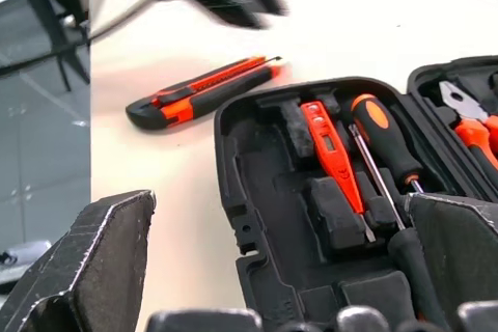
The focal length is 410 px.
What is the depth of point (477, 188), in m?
0.237
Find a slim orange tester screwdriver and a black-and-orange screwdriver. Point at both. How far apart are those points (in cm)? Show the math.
Slim orange tester screwdriver: pixel (333, 151), depth ≈ 26.5 cm
Black-and-orange screwdriver: pixel (385, 147), depth ≈ 26.4 cm
Difference across the image ≈ 3.3 cm
Depth difference = 26.5 − 26.4 = 0.1 cm
Total distance = √(difference across the image² + depth difference²) = √(3.3² + 0.1²) = 3.3 cm
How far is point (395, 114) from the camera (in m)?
0.286
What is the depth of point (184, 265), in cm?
23.8
